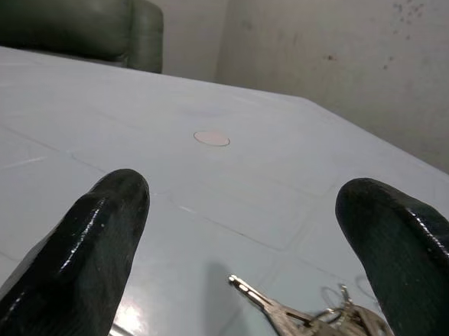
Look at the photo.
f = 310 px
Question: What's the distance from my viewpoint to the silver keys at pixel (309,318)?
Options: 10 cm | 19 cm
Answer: 19 cm

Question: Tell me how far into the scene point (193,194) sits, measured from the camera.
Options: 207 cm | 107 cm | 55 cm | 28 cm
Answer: 28 cm

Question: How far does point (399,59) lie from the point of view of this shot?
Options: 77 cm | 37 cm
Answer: 77 cm

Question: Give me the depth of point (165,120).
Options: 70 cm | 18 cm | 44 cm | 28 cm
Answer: 44 cm

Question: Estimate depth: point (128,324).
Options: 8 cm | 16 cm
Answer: 16 cm

